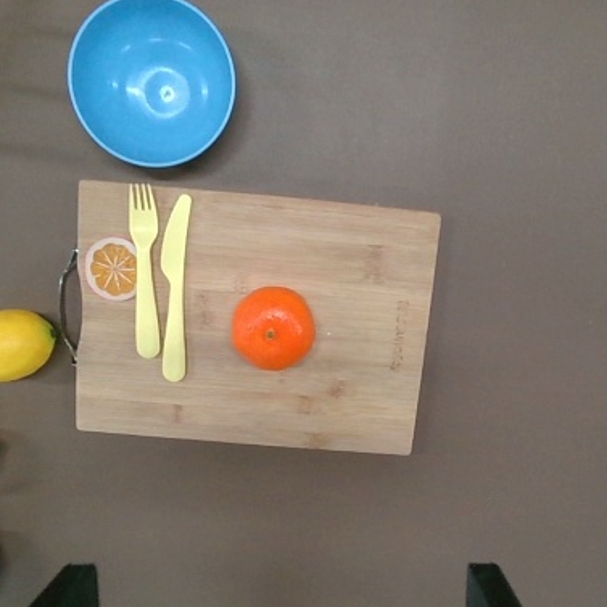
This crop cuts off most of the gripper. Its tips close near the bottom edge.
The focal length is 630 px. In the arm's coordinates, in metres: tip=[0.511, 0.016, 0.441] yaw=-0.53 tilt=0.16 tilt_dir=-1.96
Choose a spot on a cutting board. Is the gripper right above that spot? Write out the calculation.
Cutting board: pixel (359, 263)
Going straight down, the gripper lands at: (301, 303)
Gap right in the image ≈ 0.055 m
Gap up in the image ≈ 0.030 m
Image right, in the arm's axes = (cos(yaw), sin(yaw)) = (cos(-0.53), sin(-0.53)) = (0.863, -0.506)
Image up, in the arm's axes = (-sin(yaw), cos(yaw)) = (0.506, 0.863)
Move = gap right × image right + gap up × image up = 0.055 × (0.863, -0.506) + 0.030 × (0.506, 0.863) = (0.063, -0.002) m
Goal = tip + move = (0.511, 0.016) + (0.063, -0.002) = (0.574, 0.014) m
Distance to move = √(0.063² + (-0.002)²) = 0.063 m
Lined up (within 0.02 m)? 0.063 ≥ 0.02, so no
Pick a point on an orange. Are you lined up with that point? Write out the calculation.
Orange: pixel (274, 326)
Going straight down, the gripper lands at: (301, 303)
Gap right in the image ≈ -0.023 m
Gap up in the image ≈ -0.015 m
Image right, in the arm's axes = (cos(yaw), sin(yaw)) = (cos(-0.53), sin(-0.53)) = (0.863, -0.506)
Image up, in the arm's axes = (-sin(yaw), cos(yaw)) = (0.506, 0.863)
Move = gap right × image right + gap up × image up = -0.023 × (0.863, -0.506) + (-0.015) × (0.506, 0.863) = (-0.027, -0.001) m
Goal = tip + move = (0.511, 0.016) + (-0.027, -0.001) = (0.484, 0.015) m
Distance to move = √((-0.027)² + (-0.001)²) = 0.027 m
Lined up (within 0.02 m)? 0.027 ≥ 0.02, so no
